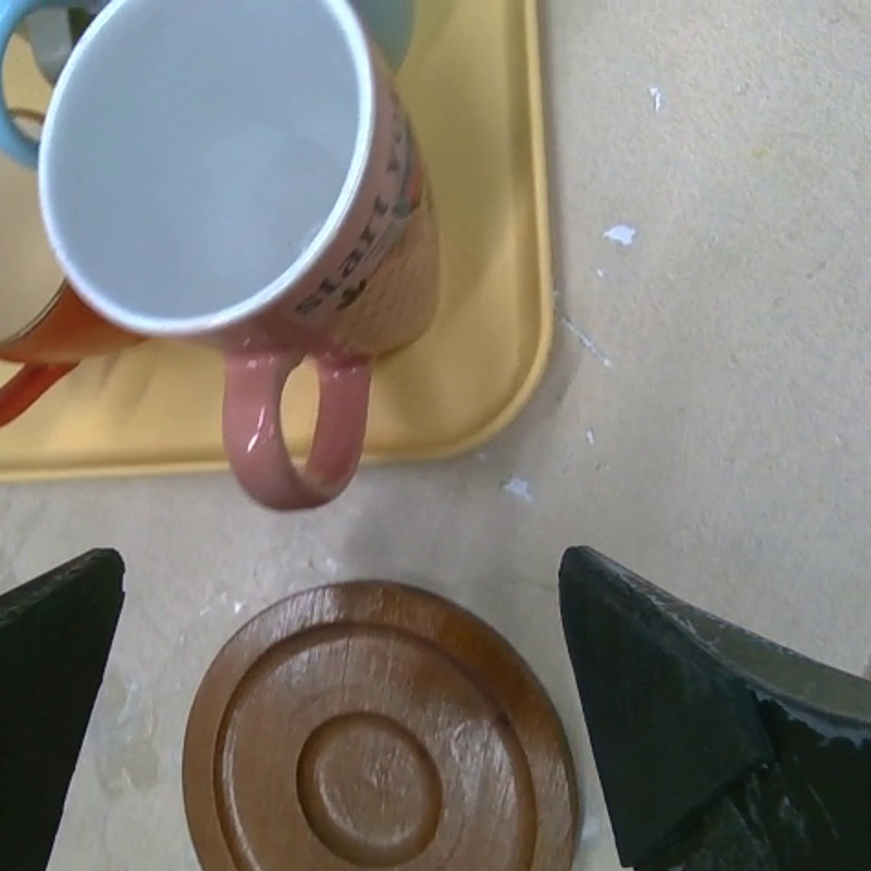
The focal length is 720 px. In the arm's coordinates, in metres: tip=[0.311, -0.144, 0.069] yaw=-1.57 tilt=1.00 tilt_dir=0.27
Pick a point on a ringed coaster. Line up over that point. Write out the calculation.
Ringed coaster: at (379, 763)
Going straight down, the gripper lands at: (419, 558)
Gap right in the picture ≈ -0.009 m
Gap up in the picture ≈ -0.054 m
Picture right, in the arm's axes = (cos(yaw), sin(yaw)) = (cos(-1.57), sin(-1.57)) = (0.001, -1.000)
Picture up, in the arm's axes = (-sin(yaw), cos(yaw)) = (1.000, 0.001)
Move = gap right * picture right + gap up * picture up = -0.009 * (0.001, -1.000) + (-0.054) * (1.000, 0.001) = (-0.054, 0.009) m
New position = tip + move = (0.311, -0.144) + (-0.054, 0.009) = (0.257, -0.135) m
Length of the move = sqrt((-0.054)^2 + 0.009^2) = 0.055 m
Lined up already (within 0.02 m)? 0.055 >= 0.02, so no
